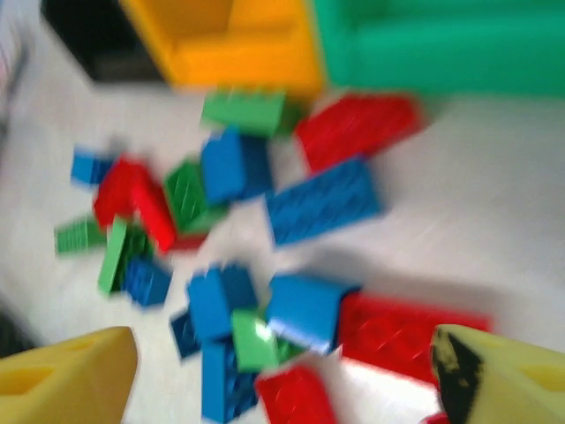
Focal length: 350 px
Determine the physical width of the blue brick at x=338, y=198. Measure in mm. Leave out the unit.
30
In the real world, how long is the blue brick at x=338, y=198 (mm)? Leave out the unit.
62
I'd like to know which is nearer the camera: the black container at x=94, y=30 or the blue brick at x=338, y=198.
blue brick
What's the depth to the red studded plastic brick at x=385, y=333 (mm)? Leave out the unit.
162
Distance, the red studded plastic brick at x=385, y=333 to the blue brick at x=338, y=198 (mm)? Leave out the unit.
69
